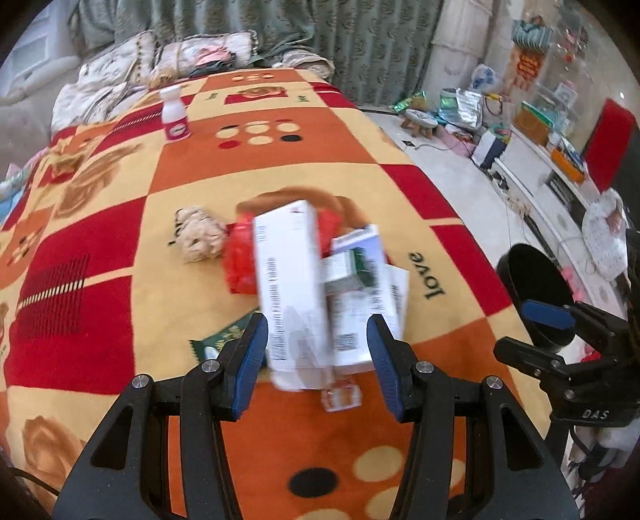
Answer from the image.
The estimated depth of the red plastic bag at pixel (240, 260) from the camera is 18.5 cm.
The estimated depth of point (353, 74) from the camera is 163.5 cm.
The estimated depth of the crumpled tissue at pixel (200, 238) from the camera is 20.3 cm.
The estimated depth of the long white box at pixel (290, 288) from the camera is 15.2 cm.
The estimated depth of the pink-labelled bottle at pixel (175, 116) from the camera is 32.9 cm.
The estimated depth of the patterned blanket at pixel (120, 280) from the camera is 19.8 cm.
